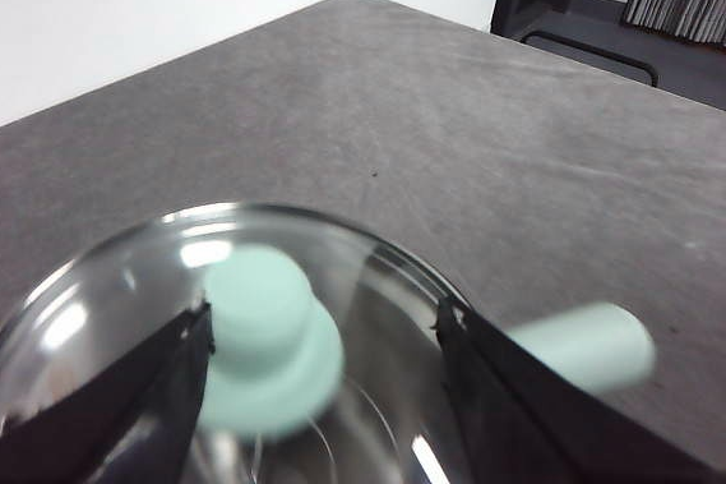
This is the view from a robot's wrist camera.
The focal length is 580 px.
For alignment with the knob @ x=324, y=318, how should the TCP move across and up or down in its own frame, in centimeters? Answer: left 0.2, then down 2.7
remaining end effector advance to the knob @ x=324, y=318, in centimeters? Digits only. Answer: 3.9
